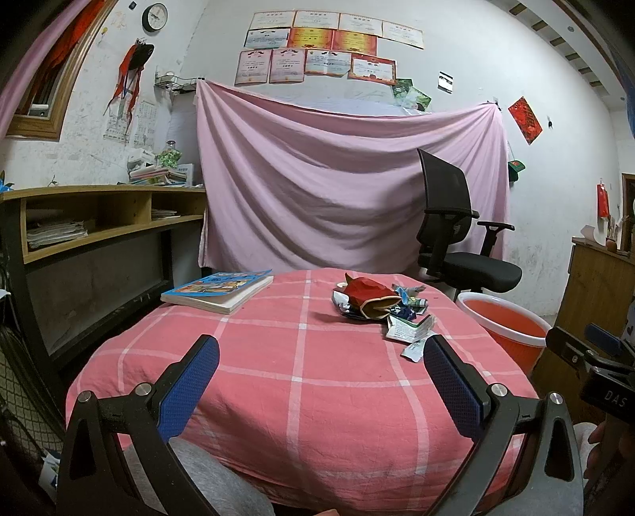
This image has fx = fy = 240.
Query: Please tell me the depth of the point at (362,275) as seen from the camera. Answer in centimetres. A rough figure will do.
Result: About 55 cm.
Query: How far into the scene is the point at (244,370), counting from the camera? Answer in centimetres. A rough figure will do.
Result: About 22 cm.
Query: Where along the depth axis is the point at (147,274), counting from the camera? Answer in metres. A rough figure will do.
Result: About 1.14 m.
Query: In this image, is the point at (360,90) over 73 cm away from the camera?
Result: Yes.
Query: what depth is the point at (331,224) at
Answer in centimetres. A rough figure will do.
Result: About 122 cm.
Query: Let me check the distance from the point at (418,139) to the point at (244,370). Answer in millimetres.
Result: About 1382 mm.
